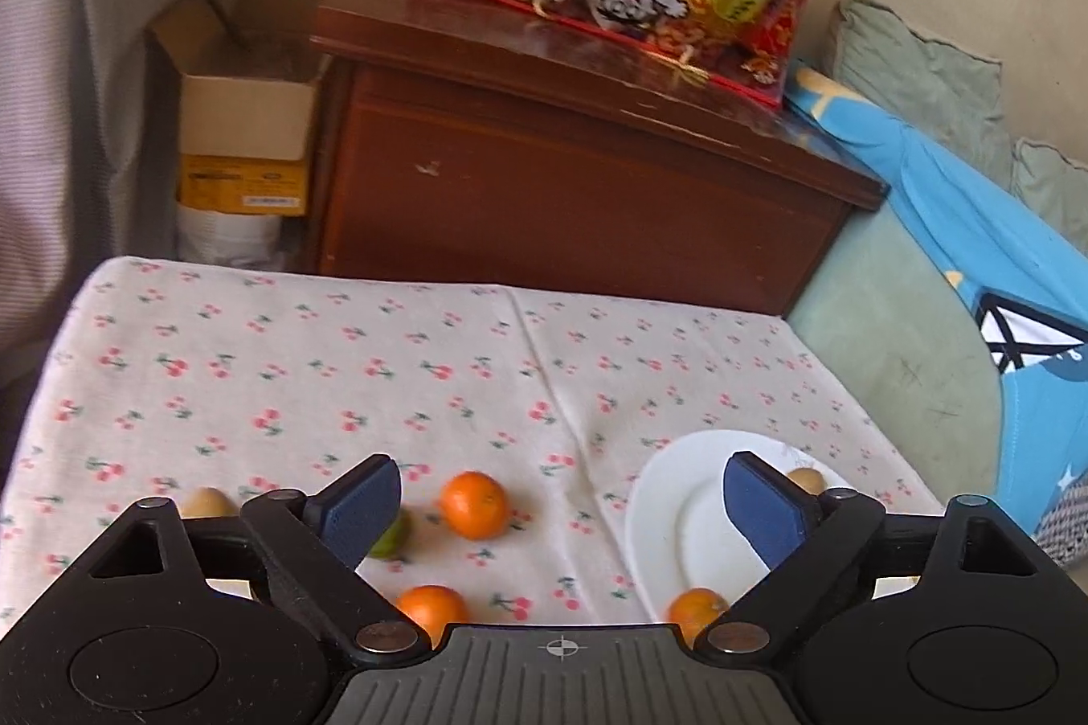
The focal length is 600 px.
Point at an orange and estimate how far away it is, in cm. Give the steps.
Pixel: (476, 507)
Opposite edges: (459, 475), (491, 538)
Size in the image = √((491 - 459)² + (538 - 475)²) = 71 px
True size ≈ 3.3 cm
Distance from the camera = focal length × true size / size in the image = 600 × 3.3 / 71 = 27.9 cm
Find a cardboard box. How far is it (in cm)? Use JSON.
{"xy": [248, 101], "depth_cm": 43.9}
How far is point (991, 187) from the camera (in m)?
0.409
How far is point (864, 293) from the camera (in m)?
0.512
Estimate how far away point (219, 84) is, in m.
0.425
